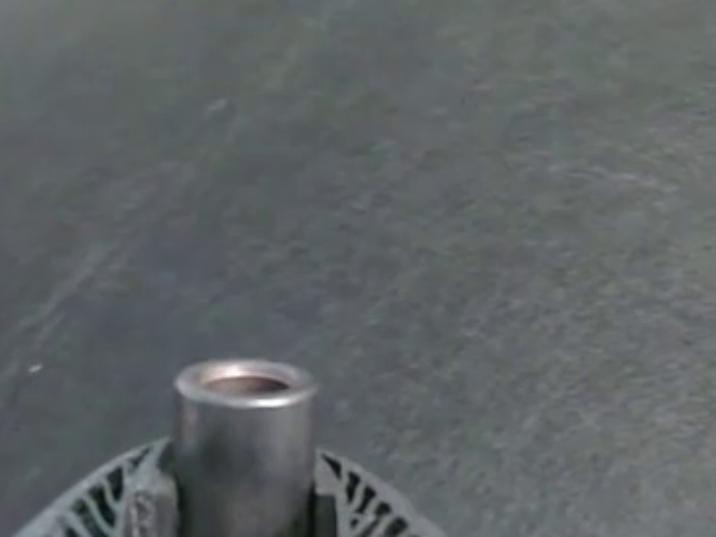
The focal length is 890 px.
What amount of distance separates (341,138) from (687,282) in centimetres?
12.9

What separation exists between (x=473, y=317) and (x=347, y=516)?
0.172m

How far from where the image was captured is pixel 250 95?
0.356 m

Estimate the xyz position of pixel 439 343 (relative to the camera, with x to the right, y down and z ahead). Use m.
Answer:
(0.025, 0.023, 0.276)

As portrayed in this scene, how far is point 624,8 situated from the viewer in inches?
14.52

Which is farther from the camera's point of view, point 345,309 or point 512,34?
point 512,34

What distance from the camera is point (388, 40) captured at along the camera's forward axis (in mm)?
370

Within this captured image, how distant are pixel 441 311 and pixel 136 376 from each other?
9.8 centimetres

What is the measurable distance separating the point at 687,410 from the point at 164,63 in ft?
0.794

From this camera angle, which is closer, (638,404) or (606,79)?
(638,404)

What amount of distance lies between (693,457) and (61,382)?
18.5cm

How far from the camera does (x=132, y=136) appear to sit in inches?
13.63

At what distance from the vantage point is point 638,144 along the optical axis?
0.323 metres

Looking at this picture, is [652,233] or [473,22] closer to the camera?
[652,233]

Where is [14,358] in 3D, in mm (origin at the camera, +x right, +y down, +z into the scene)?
(-112, 29, 282)

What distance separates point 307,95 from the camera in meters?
0.353

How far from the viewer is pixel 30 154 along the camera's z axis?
344mm

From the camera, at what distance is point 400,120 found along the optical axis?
1.115ft

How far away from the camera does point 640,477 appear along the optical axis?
245 millimetres

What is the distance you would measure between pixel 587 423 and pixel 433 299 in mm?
60

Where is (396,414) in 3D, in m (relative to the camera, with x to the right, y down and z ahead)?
(0.011, 0.043, 0.262)
